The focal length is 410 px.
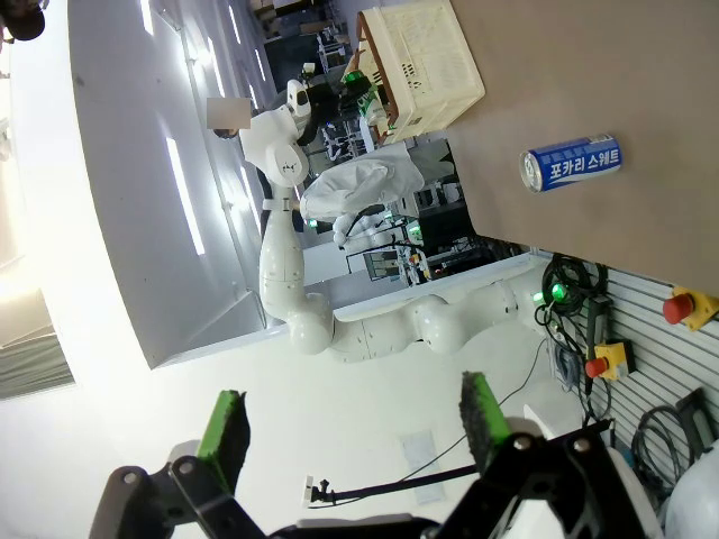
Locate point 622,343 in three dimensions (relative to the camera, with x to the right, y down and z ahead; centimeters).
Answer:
(54.7, 13.5, 71.0)

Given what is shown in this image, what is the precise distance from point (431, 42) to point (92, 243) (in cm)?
219.2

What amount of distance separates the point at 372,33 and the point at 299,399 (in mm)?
1751

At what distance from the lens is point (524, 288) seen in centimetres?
99.3

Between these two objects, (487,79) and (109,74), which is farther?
(109,74)

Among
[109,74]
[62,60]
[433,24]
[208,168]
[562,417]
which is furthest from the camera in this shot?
[208,168]

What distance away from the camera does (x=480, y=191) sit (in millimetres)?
1028

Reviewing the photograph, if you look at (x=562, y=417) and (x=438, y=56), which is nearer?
(x=438, y=56)

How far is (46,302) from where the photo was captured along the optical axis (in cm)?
204.4

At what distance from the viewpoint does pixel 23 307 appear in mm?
2243

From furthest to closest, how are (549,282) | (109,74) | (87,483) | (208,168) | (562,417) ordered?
(208,168), (109,74), (87,483), (562,417), (549,282)

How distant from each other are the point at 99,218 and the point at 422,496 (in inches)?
90.73

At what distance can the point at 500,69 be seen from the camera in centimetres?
65.4

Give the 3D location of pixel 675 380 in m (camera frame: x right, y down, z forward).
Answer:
(0.577, 0.187, 0.561)

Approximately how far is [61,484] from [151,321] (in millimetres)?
1543

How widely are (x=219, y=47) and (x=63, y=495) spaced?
564.4 cm

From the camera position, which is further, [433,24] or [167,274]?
[167,274]

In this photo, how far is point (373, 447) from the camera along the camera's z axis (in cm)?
201.5

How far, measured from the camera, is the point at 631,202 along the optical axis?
0.43 meters

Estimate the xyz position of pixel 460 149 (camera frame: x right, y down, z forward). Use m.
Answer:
(0.281, -0.360, 1.075)

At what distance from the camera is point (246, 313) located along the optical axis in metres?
4.29

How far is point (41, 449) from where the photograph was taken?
6.968 feet

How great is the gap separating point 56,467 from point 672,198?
346.4 cm
